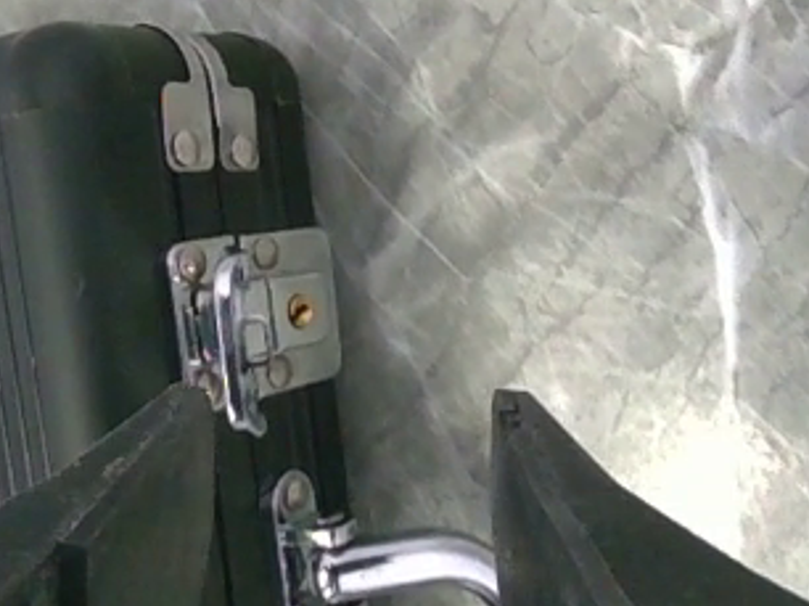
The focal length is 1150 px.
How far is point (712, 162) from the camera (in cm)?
18.3
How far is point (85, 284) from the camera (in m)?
0.179
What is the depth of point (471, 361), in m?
0.213
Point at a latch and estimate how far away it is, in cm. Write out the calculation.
Location: (249, 284)
Edge pixels: (246, 236), (266, 396)
Size in pixels = sqrt((266 - 246)**2 + (396 - 236)**2) = 161 px
True size ~ 2.8 cm
Depth = focal length * true size / size in pixels = 1150 * 2.8 / 161 = 20.0 cm
